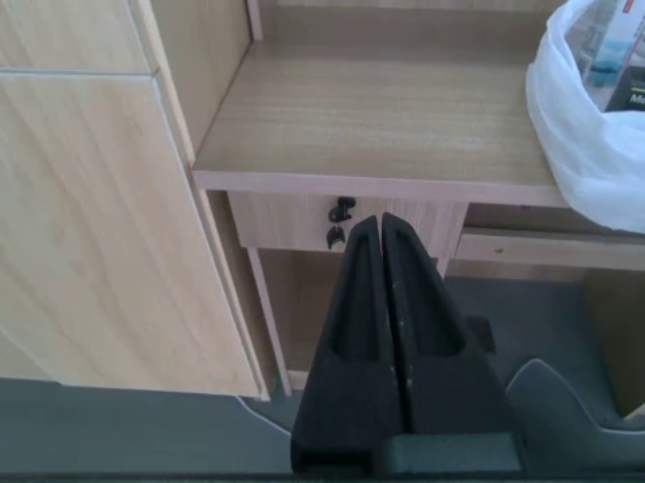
(1) Work out how far the bag at (638, 128) is from pixel (503, 187).
Solution: The Euclidean distance from the bag at (638, 128) to pixel (503, 187) measures 0.131 m.
(2) Farther one, the bag at (638, 128) or pixel (175, 374)?
Solution: Between the bag at (638, 128) and pixel (175, 374), the greater distance from the camera belongs to pixel (175, 374).
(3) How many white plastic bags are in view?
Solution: One
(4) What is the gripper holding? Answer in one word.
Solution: Nothing
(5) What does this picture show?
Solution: A black gripper points toward a light wood desk with a small drawer below it, with a white plastic bag of items on the right.
(6) Distance of pixel (503, 187) from the lens?
Solution: Along the camera's viewing axis, pixel (503, 187) is 0.484 m out.
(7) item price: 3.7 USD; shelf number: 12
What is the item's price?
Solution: 3.7 USD
